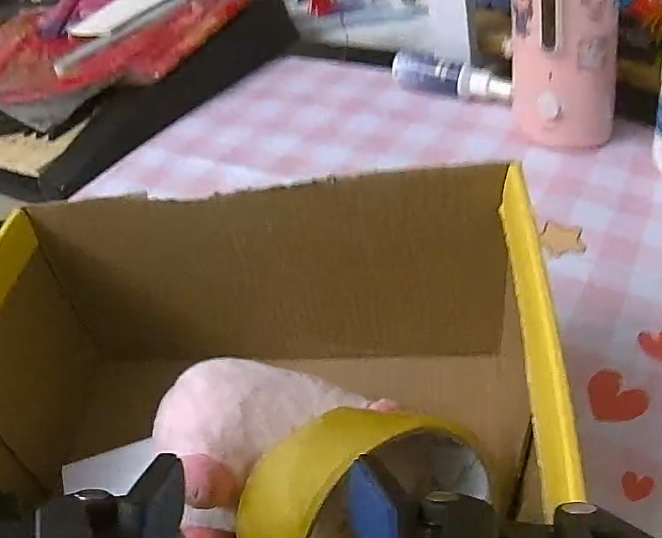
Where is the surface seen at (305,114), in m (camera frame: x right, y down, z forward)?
(-0.021, -0.140, 0.558)

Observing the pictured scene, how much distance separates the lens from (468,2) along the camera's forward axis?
514 mm

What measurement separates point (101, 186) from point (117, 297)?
238 mm

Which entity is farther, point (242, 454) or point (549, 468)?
point (242, 454)

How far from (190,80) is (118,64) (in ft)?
0.251

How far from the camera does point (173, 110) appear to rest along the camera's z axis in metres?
0.584

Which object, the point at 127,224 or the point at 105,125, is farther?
the point at 105,125

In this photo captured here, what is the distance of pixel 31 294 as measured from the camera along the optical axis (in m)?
0.284

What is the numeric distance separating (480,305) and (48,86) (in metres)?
0.507

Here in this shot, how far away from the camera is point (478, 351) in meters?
0.318

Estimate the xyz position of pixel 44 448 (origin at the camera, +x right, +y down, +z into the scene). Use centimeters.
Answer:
(-14.4, 9.0, 28.4)

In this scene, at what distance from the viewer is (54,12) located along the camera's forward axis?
71.7 cm

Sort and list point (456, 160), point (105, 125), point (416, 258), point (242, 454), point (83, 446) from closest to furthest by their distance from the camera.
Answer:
point (242, 454)
point (416, 258)
point (83, 446)
point (456, 160)
point (105, 125)

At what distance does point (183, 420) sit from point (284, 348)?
11.0 centimetres

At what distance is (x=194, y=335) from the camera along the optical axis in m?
0.327

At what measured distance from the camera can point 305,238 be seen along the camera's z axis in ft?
0.914

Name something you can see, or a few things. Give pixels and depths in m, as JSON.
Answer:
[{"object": "yellow-sided cardboard box", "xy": [537, 299], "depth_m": 0.194}, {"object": "pink cylinder", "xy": [562, 39], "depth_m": 0.401}, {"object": "yellow tape roll", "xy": [310, 483], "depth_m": 0.186}, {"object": "pink plush toy", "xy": [251, 408], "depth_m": 0.225}, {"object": "spray bottle", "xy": [444, 76], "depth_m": 0.528}]

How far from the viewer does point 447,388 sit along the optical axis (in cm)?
30.9
